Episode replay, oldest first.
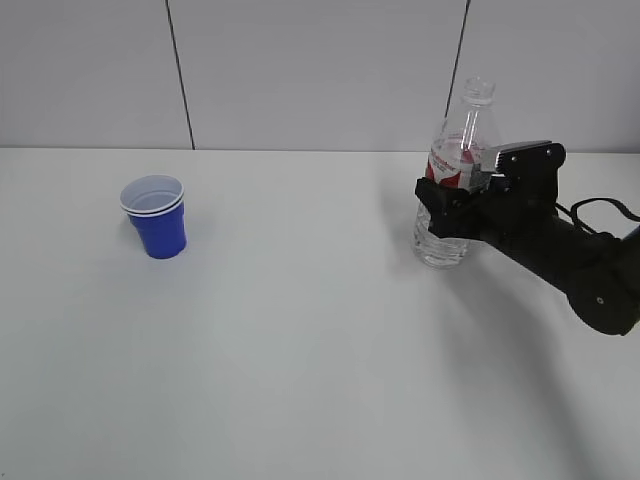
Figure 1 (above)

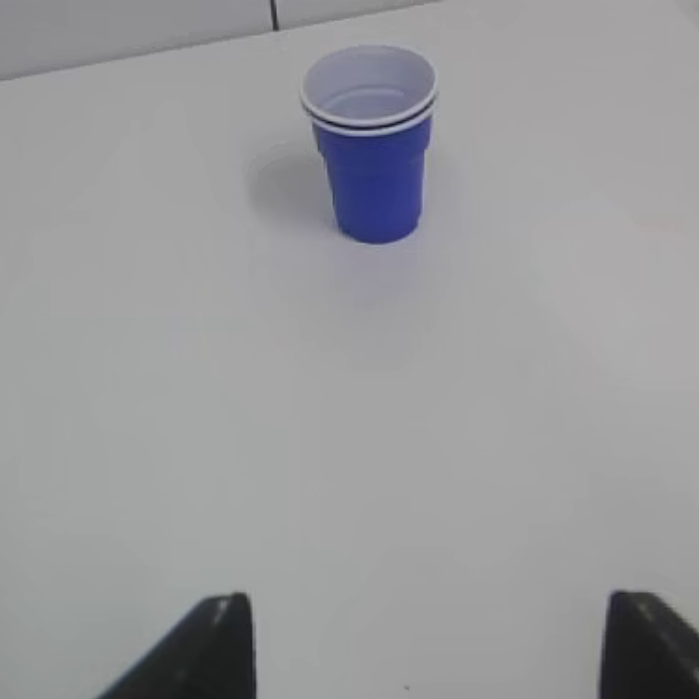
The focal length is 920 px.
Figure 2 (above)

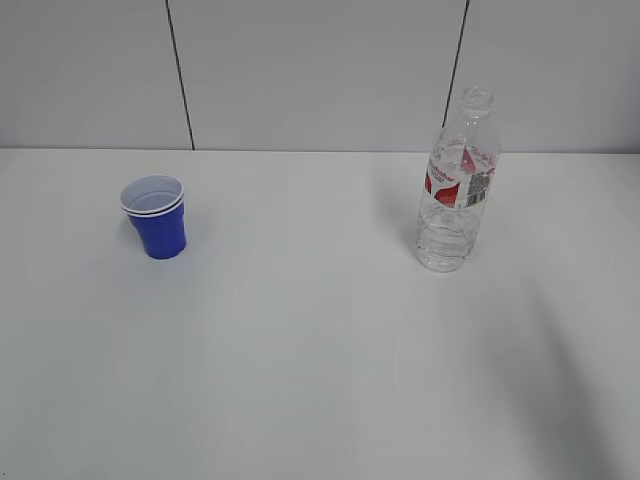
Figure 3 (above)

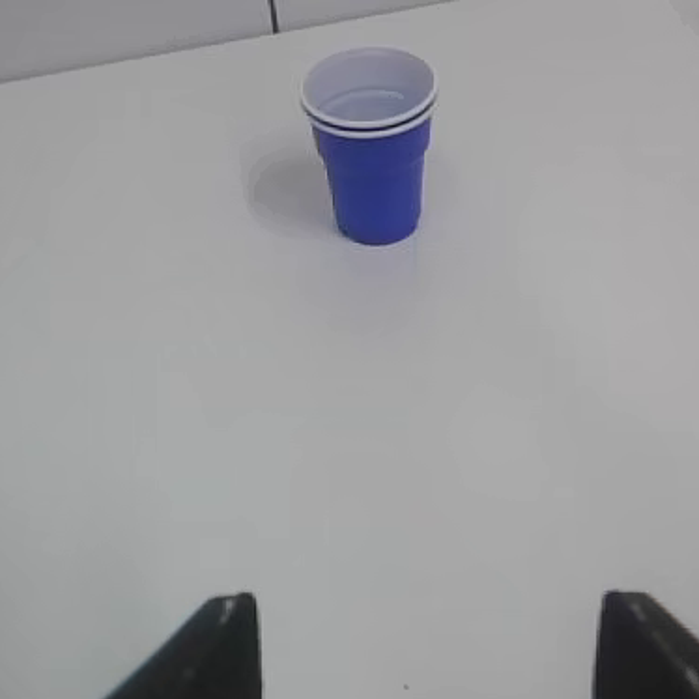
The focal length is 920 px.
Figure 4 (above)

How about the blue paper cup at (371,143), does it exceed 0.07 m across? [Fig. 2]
Nope
